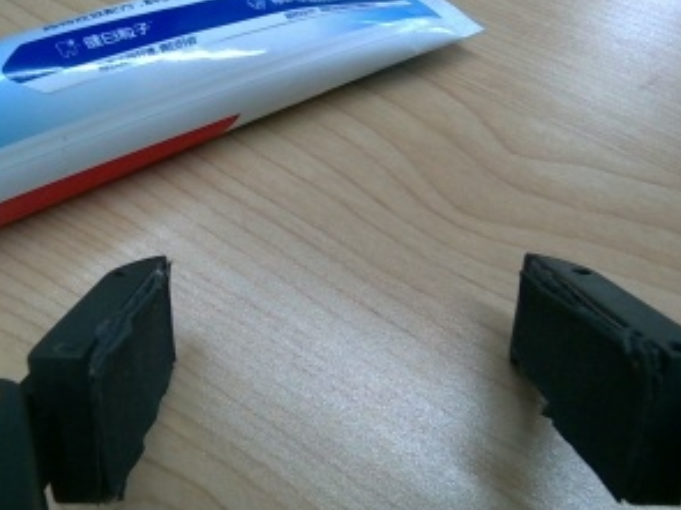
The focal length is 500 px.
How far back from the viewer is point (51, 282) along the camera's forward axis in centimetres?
11.1

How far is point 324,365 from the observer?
0.344 ft

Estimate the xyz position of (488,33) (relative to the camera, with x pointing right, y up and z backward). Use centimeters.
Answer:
(4.6, 6.9, -16.1)

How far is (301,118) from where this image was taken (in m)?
0.14

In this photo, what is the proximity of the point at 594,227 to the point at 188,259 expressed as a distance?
9.7 centimetres

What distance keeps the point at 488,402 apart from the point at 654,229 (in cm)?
6.2

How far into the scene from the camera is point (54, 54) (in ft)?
0.34

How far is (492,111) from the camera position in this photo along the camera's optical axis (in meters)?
0.14

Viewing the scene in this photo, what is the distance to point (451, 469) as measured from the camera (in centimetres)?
9.6

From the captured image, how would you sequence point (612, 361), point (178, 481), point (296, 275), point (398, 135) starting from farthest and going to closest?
point (398, 135), point (296, 275), point (178, 481), point (612, 361)

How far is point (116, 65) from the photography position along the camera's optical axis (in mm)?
108

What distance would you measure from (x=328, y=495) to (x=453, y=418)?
28mm

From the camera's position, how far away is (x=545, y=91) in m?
0.15

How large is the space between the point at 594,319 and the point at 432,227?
0.182ft

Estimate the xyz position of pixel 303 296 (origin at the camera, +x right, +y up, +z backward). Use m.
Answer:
(-0.009, -0.009, -0.113)

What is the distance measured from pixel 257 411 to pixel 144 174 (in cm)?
6.9

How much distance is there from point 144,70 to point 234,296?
5.5cm

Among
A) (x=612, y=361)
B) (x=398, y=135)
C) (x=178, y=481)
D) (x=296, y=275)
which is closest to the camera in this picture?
(x=612, y=361)

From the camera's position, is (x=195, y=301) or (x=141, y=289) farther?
(x=195, y=301)

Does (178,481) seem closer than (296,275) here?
Yes

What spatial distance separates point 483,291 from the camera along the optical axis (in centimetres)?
11.5

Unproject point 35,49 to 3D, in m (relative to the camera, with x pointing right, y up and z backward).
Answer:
(-0.066, 0.045, -0.104)

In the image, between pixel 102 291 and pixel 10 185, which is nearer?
pixel 102 291
